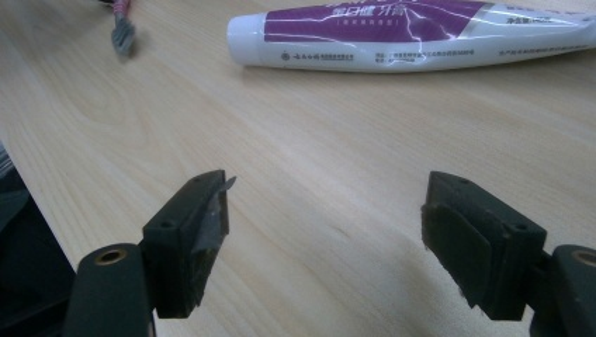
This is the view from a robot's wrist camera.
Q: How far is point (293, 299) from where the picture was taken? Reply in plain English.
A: Point (293, 299) sits 12.3 centimetres from the camera.
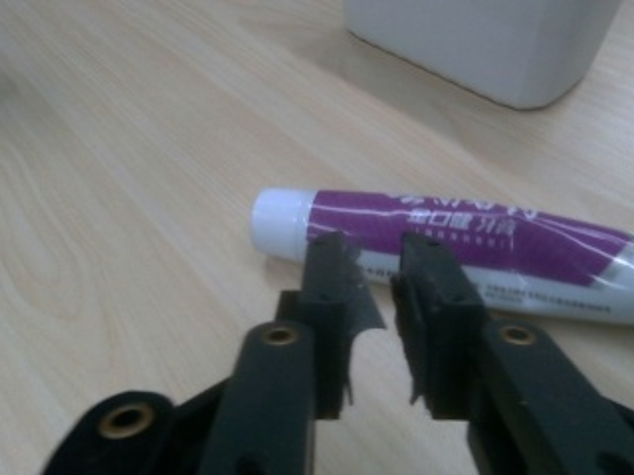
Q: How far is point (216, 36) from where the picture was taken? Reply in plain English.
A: Point (216, 36) sits 29.0 centimetres from the camera.
